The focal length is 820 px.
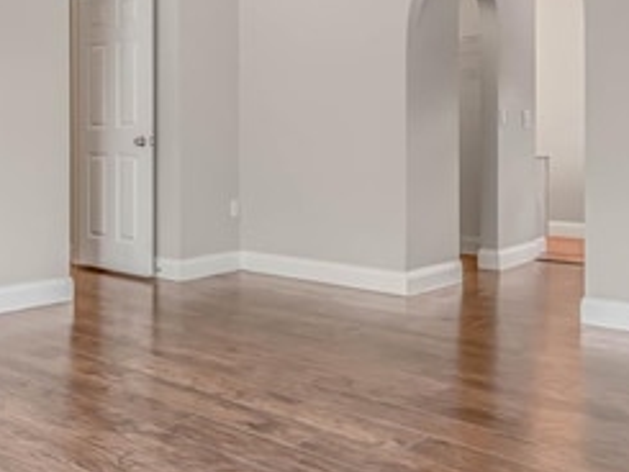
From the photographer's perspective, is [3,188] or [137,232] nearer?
[3,188]

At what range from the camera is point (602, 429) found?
318 centimetres

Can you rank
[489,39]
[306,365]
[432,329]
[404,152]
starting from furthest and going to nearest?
[489,39], [404,152], [432,329], [306,365]

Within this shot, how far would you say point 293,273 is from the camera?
232 inches

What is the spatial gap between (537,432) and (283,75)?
3388 millimetres

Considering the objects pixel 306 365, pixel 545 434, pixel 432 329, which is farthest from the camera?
pixel 432 329

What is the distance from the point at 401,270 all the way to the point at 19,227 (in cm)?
242

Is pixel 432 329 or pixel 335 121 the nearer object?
pixel 432 329

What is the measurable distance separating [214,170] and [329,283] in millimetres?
1121

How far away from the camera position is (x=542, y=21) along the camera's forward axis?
8.81m

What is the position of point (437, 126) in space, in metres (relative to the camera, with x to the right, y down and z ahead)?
(0.79, -0.75, 5.73)

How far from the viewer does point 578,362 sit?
405 centimetres

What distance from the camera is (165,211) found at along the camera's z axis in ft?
18.5

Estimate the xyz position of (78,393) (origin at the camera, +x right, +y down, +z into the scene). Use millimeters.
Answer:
(-922, 618, 3149)

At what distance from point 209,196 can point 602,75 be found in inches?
101

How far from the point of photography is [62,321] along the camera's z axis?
169 inches

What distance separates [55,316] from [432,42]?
3.05 meters

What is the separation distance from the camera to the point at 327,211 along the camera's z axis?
574cm

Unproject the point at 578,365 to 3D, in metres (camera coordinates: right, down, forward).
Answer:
(1.11, 0.54, 4.01)

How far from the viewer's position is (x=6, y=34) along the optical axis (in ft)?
14.2

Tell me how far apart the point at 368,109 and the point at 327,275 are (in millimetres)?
1166

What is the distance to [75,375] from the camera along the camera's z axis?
3378 mm

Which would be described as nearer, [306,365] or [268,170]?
[306,365]
